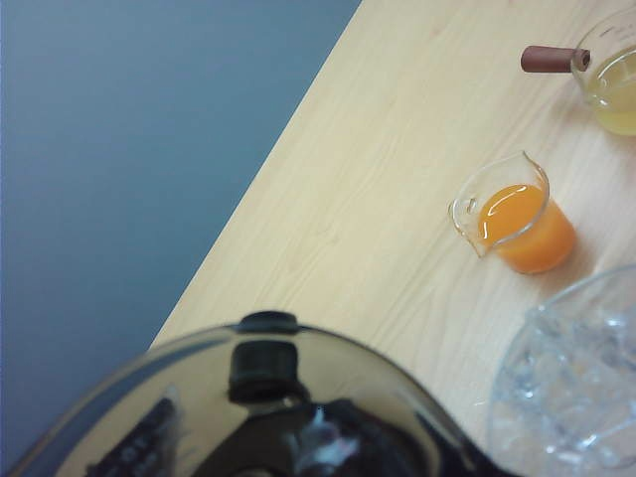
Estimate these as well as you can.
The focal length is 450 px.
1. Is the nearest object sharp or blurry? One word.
Blurry
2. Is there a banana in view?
No, there's no banana.
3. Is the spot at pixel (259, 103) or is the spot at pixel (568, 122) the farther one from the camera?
spot at pixel (259, 103)
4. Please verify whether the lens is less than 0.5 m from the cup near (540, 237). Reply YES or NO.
YES.
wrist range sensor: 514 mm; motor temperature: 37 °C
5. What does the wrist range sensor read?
514 mm
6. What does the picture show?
A tilted view of a pale wooden surface with clear glass containers, one holding orange liquid and another yellowish liquid, beside a blue-grey area, with a blurry dark object in front.
